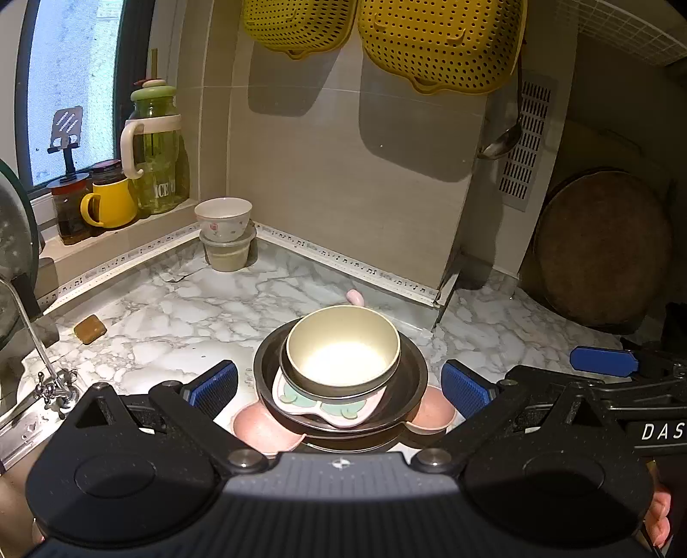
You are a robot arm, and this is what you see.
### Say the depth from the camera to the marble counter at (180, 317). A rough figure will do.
approx. 49 centimetres

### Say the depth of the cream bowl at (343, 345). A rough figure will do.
approx. 37 centimetres

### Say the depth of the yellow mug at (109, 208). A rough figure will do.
approx. 44 centimetres

